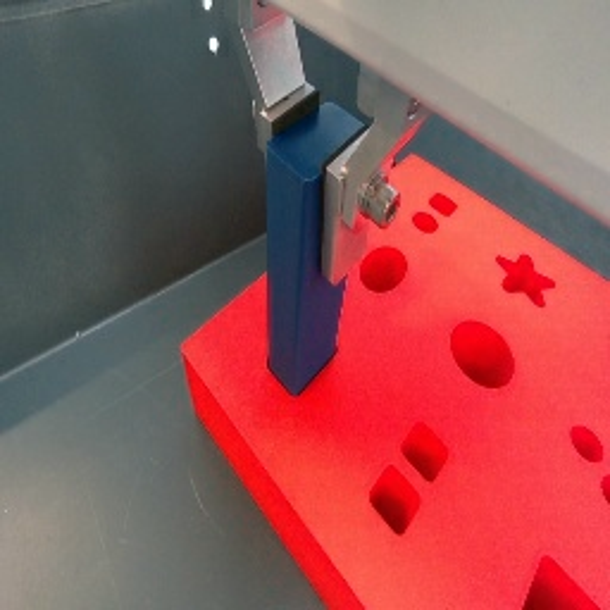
If I'm looking through this camera, how far away is point (375, 320)? Use mm. 215
Quick one: depth of point (148, 29)? Use mm. 225
Along the viewing direction, how far away is point (501, 589)? Use mm. 147
